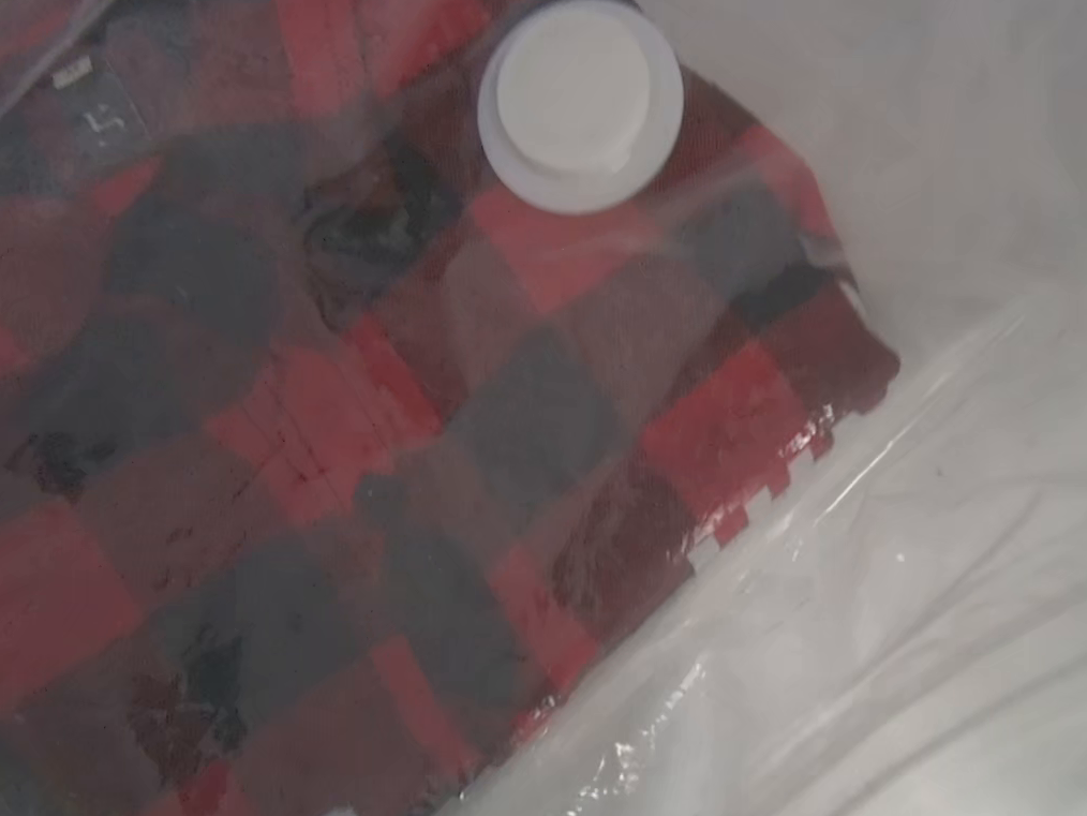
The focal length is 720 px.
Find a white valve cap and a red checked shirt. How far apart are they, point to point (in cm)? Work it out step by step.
White valve cap: at (581, 103), depth ≈ 16.4 cm
Red checked shirt: at (208, 405), depth ≈ 17.5 cm
Gap across the image ≈ 11.2 cm
Depth gap = 17.5 − 16.4 = 1.1 cm
Distance = √(gap across the image² + depth gap²) = √(11.2² + 1.1²) = 11.3 cm
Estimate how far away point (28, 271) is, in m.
0.183
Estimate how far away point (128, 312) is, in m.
0.179
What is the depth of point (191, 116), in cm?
18.5
